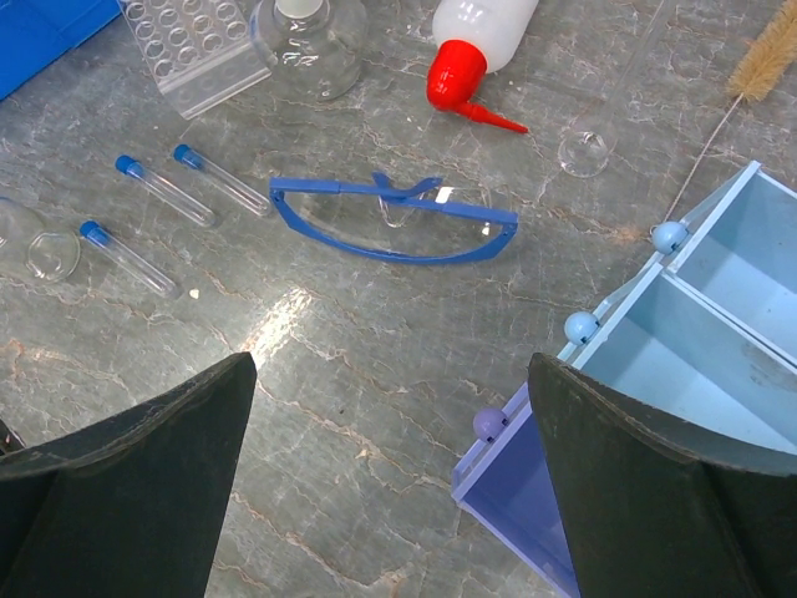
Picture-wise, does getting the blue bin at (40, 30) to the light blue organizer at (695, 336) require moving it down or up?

down

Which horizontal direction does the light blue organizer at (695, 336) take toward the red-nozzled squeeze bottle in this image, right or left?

left

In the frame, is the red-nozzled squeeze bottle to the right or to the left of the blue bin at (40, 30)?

right

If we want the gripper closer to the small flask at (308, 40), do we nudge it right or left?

left

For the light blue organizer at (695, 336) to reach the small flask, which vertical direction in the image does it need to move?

up

